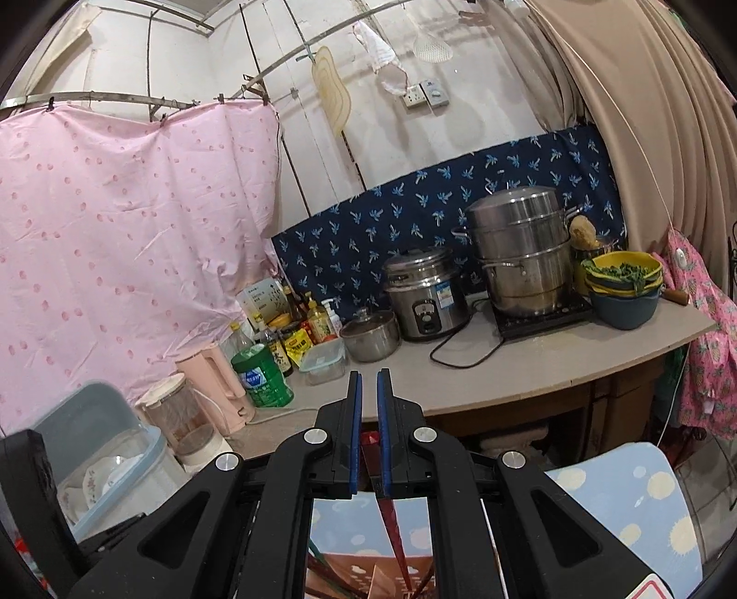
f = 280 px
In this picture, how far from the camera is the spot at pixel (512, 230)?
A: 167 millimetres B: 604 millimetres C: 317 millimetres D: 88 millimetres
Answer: B
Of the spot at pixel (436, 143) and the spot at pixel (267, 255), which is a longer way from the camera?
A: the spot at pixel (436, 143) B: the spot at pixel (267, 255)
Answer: B
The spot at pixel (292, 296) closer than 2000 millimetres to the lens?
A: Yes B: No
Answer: A
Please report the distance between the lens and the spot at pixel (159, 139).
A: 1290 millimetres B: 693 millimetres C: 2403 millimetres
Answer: B
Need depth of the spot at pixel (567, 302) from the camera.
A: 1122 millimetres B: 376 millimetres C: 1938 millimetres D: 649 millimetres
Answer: D
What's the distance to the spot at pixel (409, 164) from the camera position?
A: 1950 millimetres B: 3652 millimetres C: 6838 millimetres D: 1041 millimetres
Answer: D
